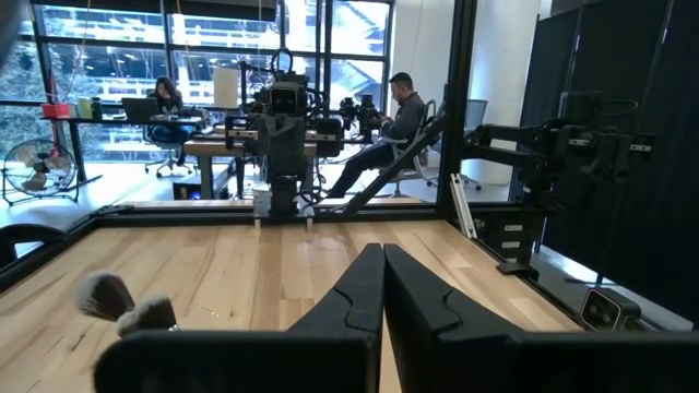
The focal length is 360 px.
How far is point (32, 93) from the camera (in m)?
3.75
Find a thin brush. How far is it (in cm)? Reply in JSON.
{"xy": [105, 300], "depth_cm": 25.4}
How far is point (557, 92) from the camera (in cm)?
258.6
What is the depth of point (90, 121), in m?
3.39
